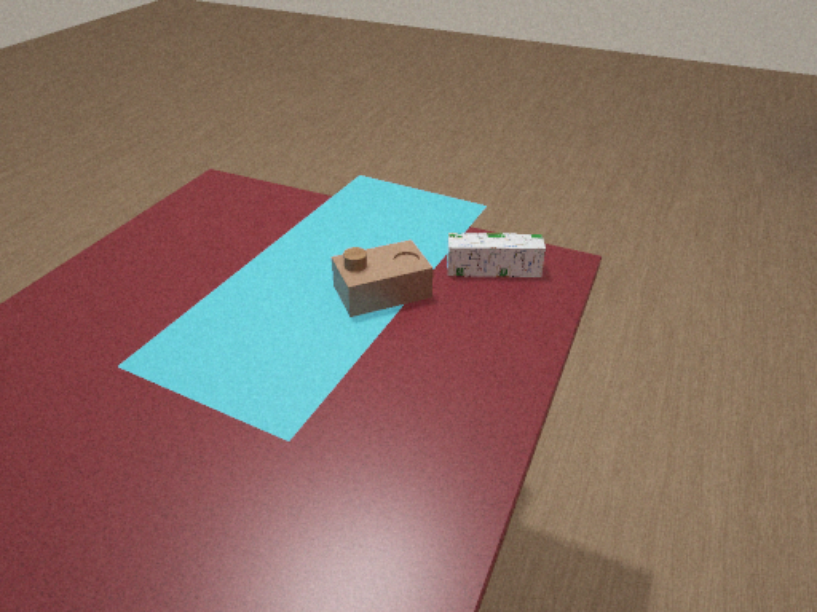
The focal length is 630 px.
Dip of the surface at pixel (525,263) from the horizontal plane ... 90°
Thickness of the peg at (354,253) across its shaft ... 3.6 centimetres
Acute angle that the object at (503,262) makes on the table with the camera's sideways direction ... 1°
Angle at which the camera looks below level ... 38°
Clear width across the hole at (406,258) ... 4.1 centimetres
